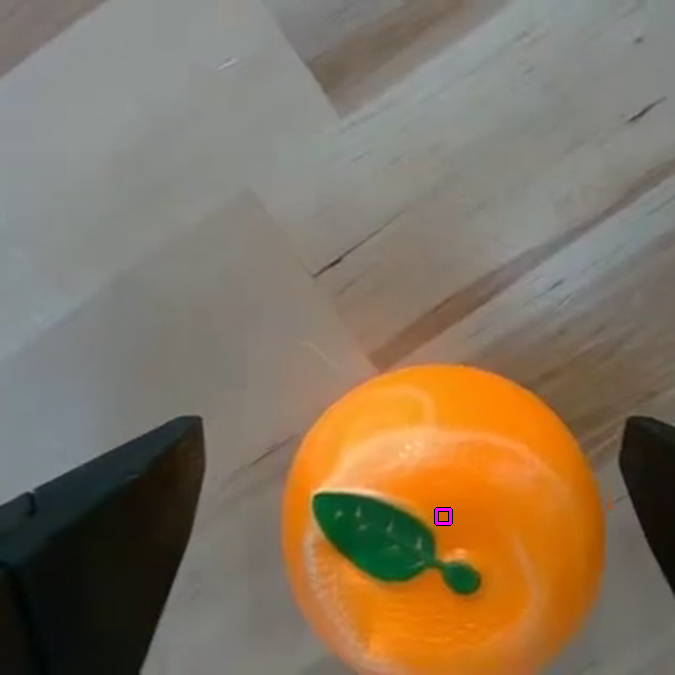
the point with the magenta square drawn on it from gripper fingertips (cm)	3.0
